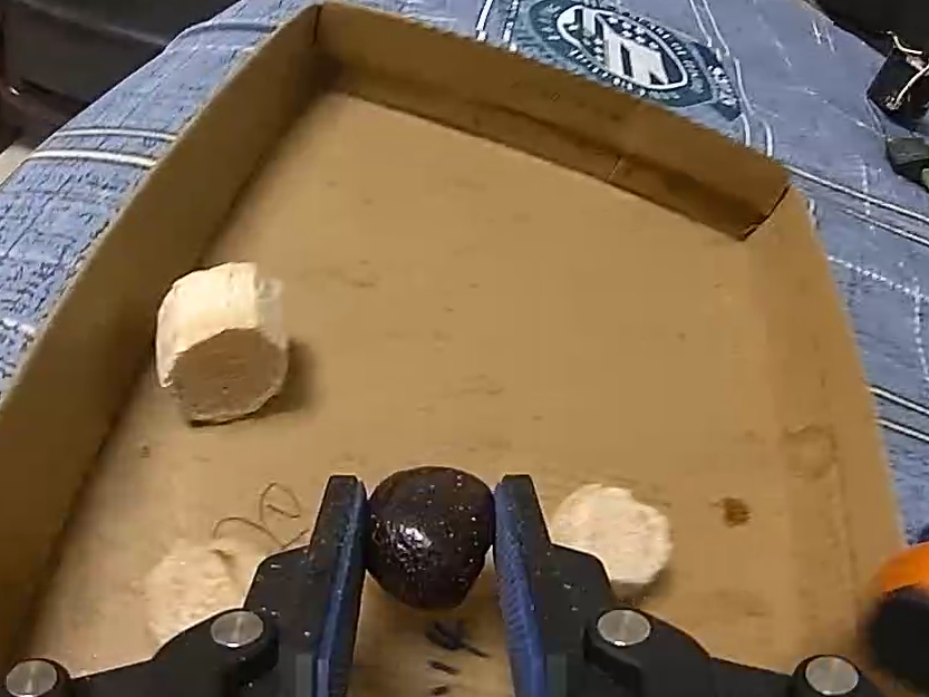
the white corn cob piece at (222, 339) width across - 2.9 cm
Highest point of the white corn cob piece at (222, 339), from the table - 2.7 cm
